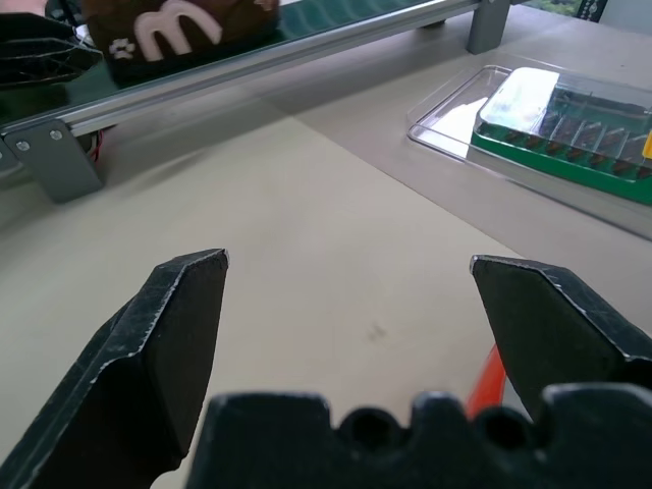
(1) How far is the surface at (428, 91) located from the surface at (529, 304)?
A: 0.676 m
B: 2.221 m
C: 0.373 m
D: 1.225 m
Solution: C
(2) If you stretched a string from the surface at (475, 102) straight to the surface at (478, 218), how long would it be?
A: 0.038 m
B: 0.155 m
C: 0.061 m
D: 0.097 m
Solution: B
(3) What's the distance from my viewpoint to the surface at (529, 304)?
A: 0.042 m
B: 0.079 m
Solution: B
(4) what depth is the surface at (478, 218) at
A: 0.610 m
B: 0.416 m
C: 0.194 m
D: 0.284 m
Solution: D
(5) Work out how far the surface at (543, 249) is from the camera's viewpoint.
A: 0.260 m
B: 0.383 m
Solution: A
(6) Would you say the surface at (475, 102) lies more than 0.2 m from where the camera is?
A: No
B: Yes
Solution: B
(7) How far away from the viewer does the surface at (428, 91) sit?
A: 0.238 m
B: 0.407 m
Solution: B
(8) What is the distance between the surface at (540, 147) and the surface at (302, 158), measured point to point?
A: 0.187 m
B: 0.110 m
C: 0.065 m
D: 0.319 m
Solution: A
